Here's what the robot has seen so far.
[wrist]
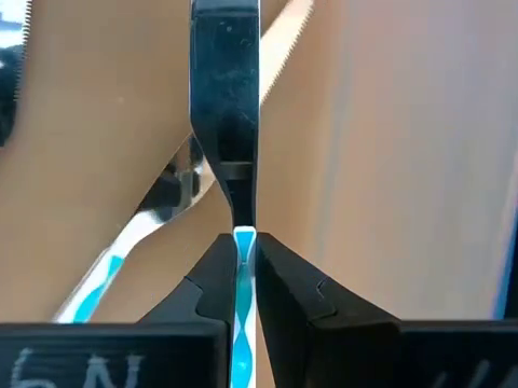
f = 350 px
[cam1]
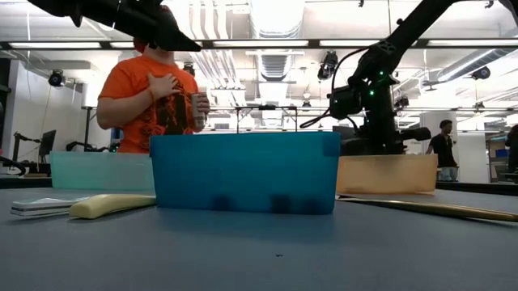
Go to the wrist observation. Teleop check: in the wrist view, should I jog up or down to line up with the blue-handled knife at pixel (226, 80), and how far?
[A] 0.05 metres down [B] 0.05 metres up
[B] 0.05 metres up
